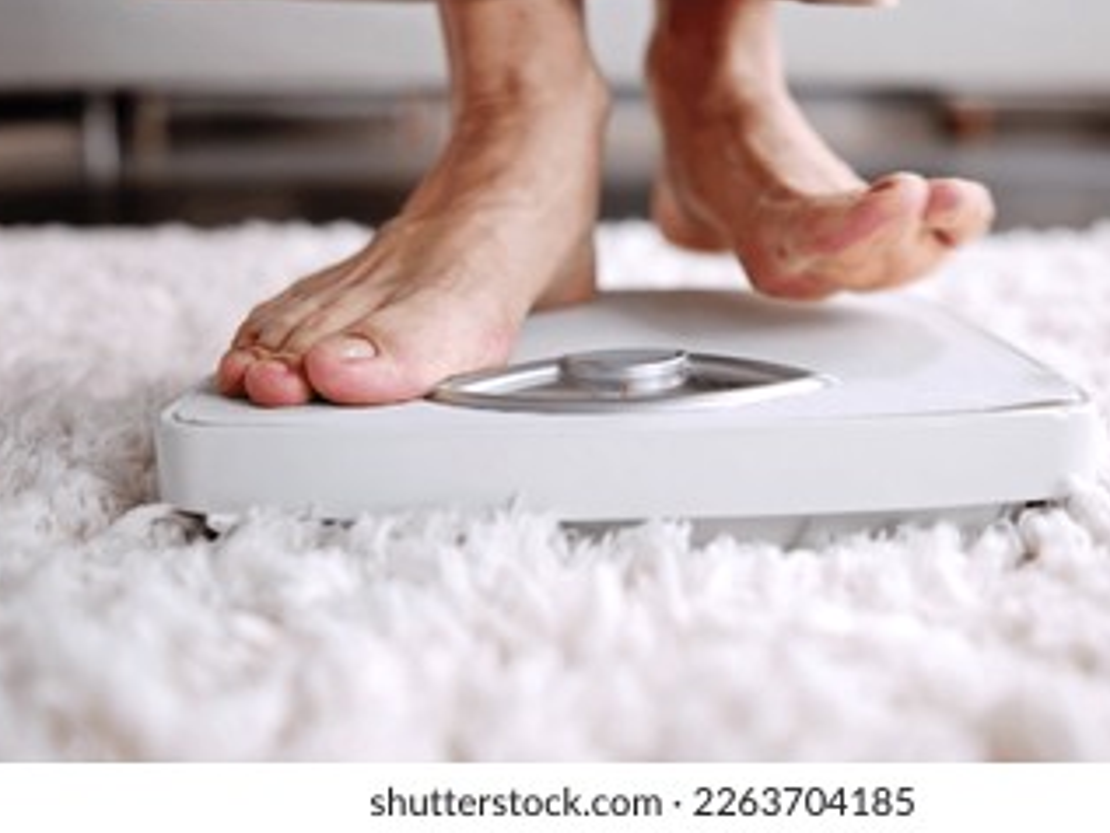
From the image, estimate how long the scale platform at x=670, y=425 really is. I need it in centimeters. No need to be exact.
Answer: around 30 centimetres
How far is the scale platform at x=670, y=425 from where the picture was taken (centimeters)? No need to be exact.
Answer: around 74 centimetres
